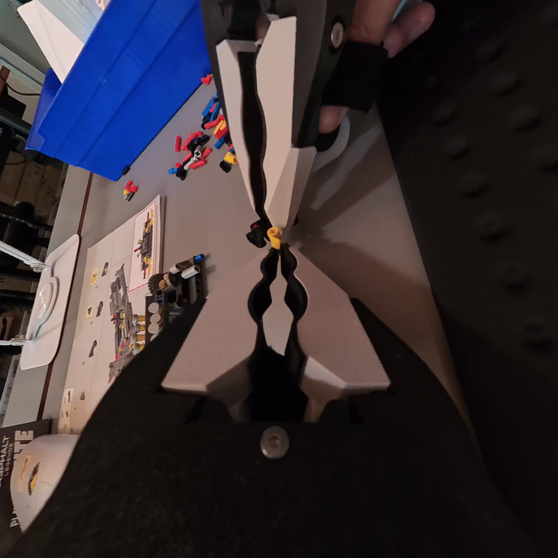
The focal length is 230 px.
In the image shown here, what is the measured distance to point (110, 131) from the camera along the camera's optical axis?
320mm

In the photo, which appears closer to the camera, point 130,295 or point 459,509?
point 459,509

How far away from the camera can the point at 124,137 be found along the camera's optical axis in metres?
0.33

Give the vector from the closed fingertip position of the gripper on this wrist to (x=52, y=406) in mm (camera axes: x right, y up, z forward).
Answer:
(-311, -190, 169)

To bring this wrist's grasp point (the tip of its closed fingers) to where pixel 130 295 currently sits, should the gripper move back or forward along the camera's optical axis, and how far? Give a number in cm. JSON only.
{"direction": "forward", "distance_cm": 12.1}

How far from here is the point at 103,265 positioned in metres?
0.33

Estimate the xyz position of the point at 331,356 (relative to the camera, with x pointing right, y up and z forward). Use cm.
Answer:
(1.6, -2.4, 7.3)

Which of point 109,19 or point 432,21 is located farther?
point 109,19

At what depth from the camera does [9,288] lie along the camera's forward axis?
6.268 feet

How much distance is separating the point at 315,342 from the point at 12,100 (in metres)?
2.32

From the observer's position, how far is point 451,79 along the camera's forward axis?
0.12m

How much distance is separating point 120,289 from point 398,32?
34.0 centimetres

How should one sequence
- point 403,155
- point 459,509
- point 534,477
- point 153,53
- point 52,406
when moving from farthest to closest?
point 52,406 → point 153,53 → point 403,155 → point 534,477 → point 459,509

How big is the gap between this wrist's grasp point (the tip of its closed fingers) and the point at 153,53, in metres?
0.30

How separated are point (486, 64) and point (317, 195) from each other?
100 mm

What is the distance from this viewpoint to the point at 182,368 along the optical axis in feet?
0.23

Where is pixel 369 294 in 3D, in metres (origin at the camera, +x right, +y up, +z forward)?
(0.052, -0.009, 0.135)

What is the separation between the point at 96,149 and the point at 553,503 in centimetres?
50.3

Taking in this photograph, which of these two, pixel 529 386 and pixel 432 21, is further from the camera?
pixel 432 21

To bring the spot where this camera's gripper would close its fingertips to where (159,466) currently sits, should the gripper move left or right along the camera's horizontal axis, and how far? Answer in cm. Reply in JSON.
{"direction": "left", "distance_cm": 2.4}

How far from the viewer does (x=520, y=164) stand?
0.10 metres

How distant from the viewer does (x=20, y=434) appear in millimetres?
284

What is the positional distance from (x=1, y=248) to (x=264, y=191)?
499mm

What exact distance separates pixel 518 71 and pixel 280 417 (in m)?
0.21

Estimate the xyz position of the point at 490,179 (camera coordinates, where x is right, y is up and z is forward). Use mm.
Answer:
(91, 43, 101)

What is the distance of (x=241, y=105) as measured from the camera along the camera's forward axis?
122mm

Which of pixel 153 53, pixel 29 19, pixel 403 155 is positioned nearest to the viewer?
pixel 403 155
